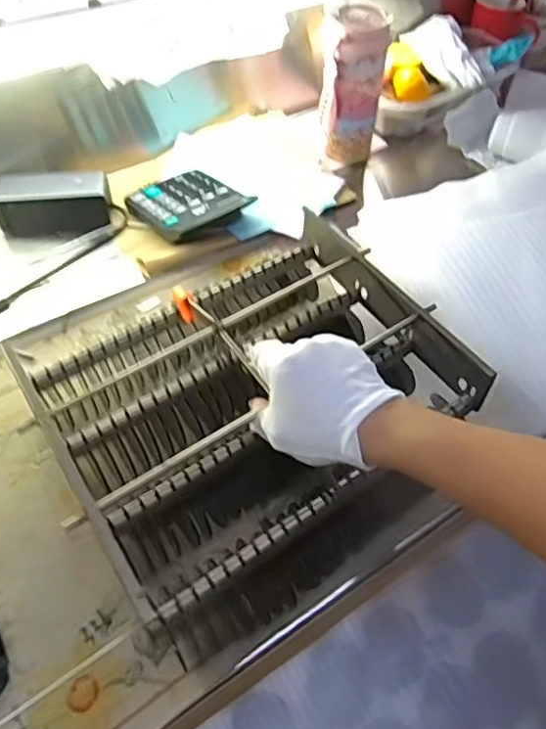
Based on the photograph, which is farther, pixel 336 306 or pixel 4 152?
pixel 4 152

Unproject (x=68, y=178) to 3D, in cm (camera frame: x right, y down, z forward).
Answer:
(-24.4, -22.5, 70.9)

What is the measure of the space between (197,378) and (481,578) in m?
0.309

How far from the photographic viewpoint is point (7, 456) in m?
0.546

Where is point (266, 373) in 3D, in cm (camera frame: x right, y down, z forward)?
(-0.4, 0.5, 43.4)

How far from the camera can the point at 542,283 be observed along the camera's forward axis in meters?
0.829

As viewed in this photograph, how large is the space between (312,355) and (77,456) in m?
0.200

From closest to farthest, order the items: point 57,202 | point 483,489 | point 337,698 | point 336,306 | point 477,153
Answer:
point 483,489 → point 337,698 → point 336,306 → point 57,202 → point 477,153

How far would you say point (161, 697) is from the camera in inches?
17.36

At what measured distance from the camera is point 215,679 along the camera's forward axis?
1.503ft

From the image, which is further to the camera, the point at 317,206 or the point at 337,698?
the point at 317,206

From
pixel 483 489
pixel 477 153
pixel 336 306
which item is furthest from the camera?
pixel 477 153

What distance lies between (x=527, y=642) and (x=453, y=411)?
0.205m

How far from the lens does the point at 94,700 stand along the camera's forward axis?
0.441 m

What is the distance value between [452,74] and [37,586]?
0.825 meters

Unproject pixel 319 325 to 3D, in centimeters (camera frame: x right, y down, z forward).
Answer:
(4.4, -3.9, 56.5)

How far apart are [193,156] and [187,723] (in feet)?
2.099

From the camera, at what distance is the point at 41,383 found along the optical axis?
0.511 meters

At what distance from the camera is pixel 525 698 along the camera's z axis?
505 millimetres

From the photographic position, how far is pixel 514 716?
49.9 cm

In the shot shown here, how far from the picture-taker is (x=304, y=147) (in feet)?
2.693

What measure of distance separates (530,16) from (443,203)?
43.4cm

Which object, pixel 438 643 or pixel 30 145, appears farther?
pixel 30 145
